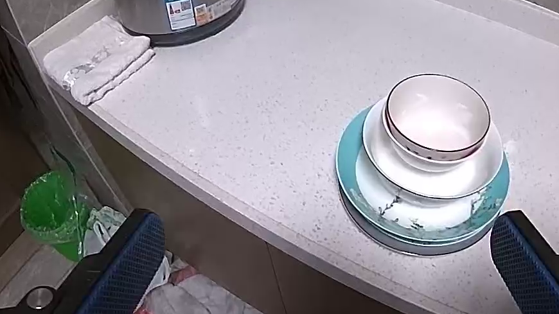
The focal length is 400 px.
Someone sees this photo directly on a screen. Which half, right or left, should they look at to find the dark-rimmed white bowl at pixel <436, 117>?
Right

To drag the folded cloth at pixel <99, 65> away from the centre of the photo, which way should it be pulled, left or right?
Left

